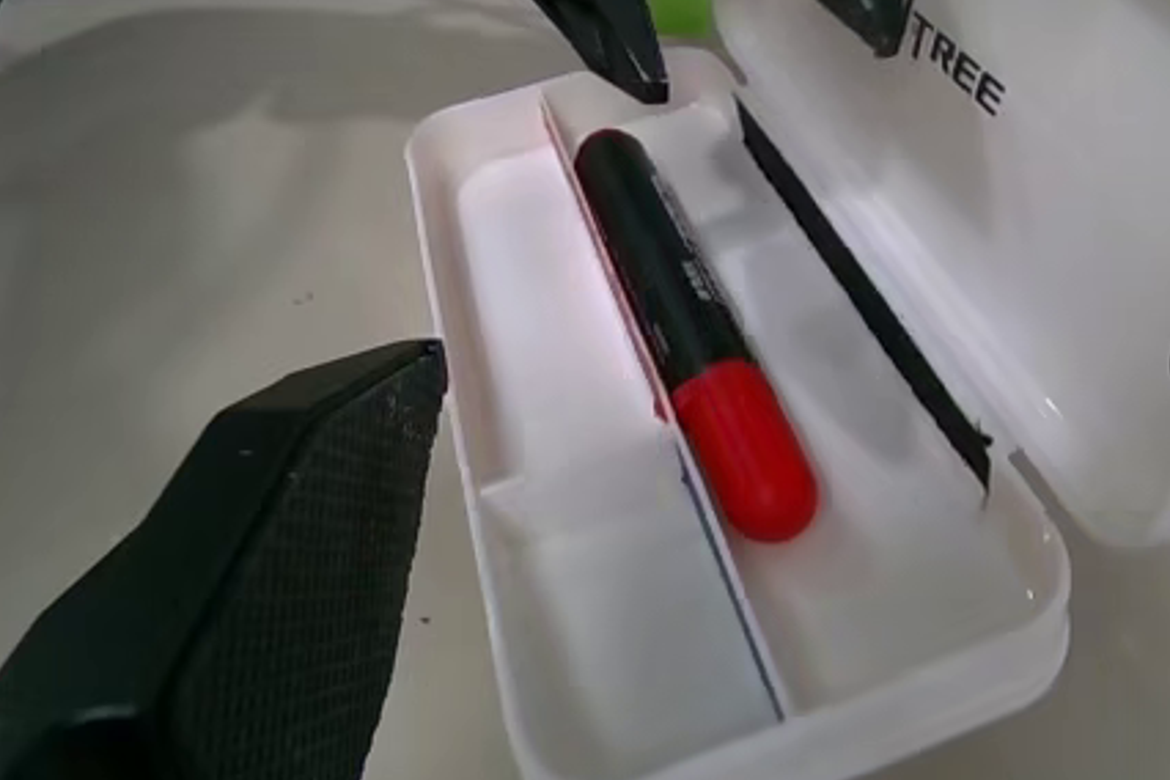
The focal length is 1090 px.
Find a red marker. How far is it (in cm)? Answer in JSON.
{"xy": [690, 336], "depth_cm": 22.2}
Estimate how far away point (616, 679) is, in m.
0.184
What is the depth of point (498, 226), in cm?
27.4
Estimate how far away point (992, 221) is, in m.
0.195
